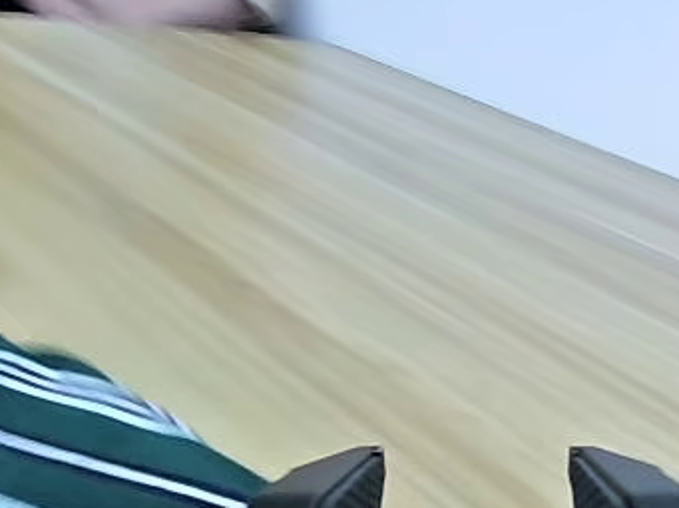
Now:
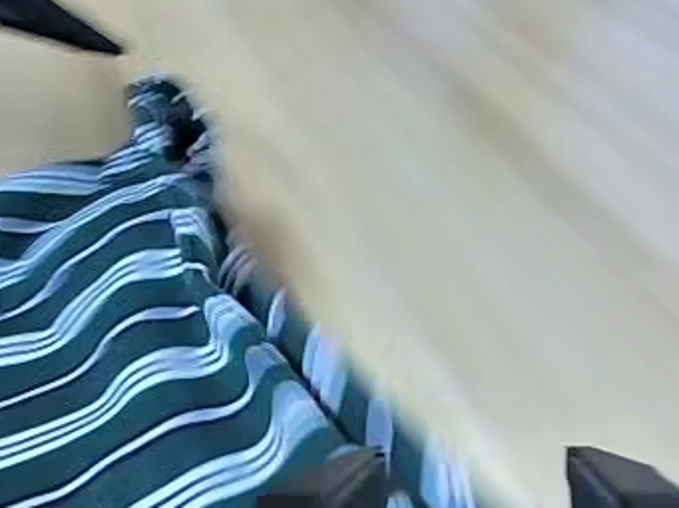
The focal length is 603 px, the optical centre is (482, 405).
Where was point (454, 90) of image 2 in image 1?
[105, 203]
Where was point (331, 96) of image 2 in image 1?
out of view
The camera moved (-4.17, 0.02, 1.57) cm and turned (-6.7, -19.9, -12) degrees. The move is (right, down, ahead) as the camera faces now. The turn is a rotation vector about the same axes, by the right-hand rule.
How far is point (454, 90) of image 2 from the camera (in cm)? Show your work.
Same point in image 1: (105, 203)
Lens distortion: small
With the camera's turn undone = (105, 203) rotated by (6.7, 19.9, 12) degrees = (391, 104)
Disparity in x = 391 − 454 = -63 px
Pixels from centre = 391 − 482 = -91 px
Depth = (focal length × move right − pixels from centre × move ahead) / disparity = (603 × (-4.17) − (-91) × 1.57) / (-63) = (-2514.51 − (-142.87)) / (-63) = -2371.64 / (-63) = 37.6 cm
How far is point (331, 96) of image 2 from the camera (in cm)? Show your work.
Same point in image 1: out of view, so can't triangulate
Depth by eye ≈ 35.2 cm
